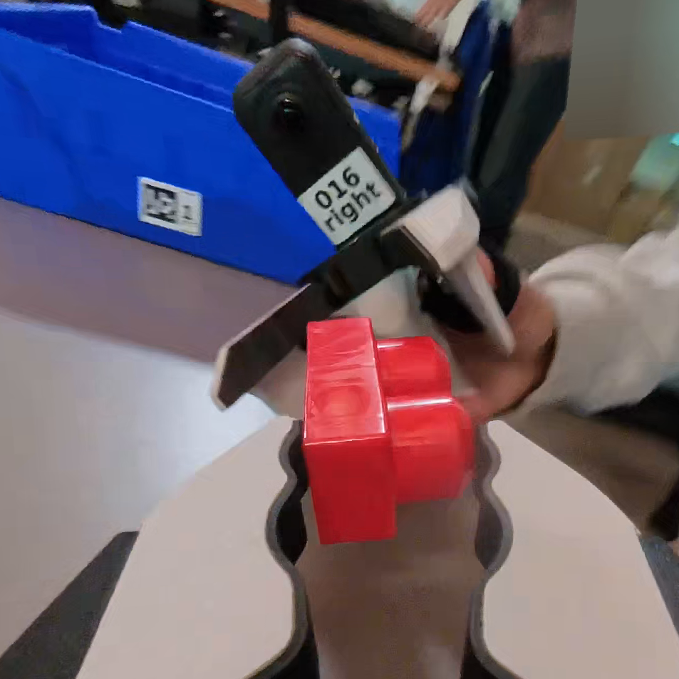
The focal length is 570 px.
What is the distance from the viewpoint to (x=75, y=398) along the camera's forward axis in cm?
28.2

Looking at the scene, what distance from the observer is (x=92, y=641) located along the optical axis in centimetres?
7.1

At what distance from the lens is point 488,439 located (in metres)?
0.114

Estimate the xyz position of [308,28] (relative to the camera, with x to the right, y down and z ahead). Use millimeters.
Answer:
(-56, -710, 1603)

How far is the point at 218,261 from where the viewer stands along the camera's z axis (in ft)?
1.494

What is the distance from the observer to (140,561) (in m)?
0.085

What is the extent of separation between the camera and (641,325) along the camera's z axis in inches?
13.33

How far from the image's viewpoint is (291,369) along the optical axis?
234 mm

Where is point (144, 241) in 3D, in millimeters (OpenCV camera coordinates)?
(-136, -61, 458)

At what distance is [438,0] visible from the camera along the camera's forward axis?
73.80 inches

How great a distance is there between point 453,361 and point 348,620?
0.413 feet

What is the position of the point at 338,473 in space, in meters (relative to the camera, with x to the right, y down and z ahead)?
(0.000, 0.030, 0.122)

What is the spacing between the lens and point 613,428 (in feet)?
1.273
